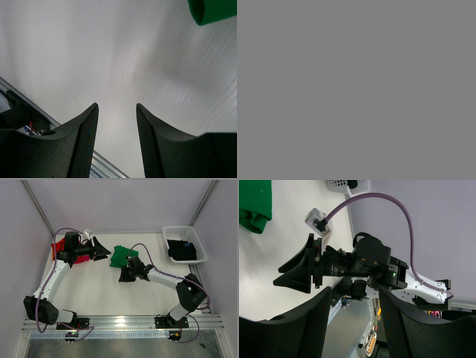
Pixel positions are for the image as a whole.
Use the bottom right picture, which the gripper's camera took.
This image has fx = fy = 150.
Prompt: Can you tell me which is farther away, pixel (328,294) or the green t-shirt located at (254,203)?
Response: the green t-shirt located at (254,203)

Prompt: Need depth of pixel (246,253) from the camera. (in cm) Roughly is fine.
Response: approx. 33 centimeters

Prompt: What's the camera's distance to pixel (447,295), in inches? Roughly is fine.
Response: approx. 17 inches

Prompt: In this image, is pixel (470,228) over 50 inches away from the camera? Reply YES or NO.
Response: NO

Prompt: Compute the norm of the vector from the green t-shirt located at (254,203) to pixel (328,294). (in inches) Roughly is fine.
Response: approx. 13 inches

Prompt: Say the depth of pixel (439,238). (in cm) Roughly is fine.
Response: approx. 71 centimeters

